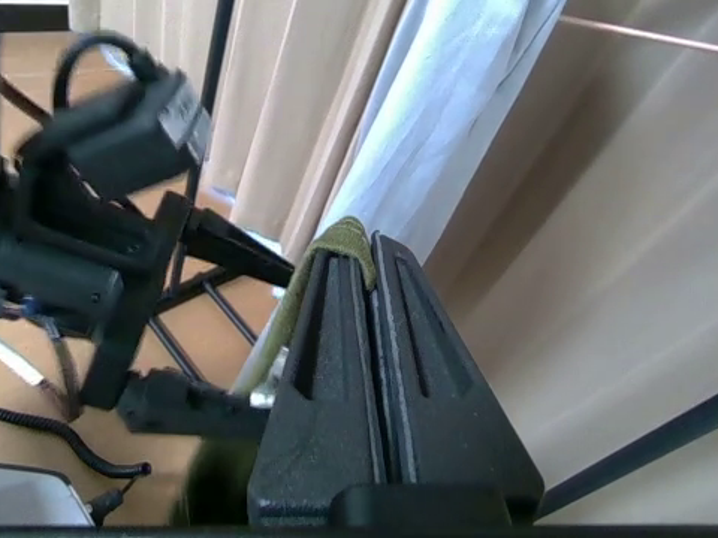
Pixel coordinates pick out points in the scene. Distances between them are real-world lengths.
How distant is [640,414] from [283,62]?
0.800 metres

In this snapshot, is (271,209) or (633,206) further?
(271,209)

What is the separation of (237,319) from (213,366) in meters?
0.126

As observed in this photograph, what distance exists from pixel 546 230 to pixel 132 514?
784 mm

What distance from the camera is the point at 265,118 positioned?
0.946 m

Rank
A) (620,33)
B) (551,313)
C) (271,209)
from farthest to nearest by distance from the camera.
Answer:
(271,209), (551,313), (620,33)

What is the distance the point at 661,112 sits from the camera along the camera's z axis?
0.569m

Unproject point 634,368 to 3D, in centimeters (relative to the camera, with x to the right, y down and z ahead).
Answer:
(39.3, 14.2, 71.3)

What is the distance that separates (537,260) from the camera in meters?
0.741

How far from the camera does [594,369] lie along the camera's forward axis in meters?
0.754

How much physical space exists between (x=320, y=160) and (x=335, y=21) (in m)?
0.246

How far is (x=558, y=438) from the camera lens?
2.762 feet

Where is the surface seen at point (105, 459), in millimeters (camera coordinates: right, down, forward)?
(-432, 326, 801)

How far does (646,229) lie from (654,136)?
4.49 inches

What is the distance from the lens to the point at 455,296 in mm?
866

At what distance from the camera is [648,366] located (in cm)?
69.9

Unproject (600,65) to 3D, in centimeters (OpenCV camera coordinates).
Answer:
(28.2, -23.9, 58.5)

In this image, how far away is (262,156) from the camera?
3.289ft

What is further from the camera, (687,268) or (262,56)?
(262,56)

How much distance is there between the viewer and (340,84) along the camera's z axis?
817 mm

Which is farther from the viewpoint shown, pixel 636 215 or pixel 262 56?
pixel 262 56

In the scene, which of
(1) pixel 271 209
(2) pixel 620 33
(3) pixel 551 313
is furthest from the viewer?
(1) pixel 271 209

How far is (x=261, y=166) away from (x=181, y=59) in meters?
0.317
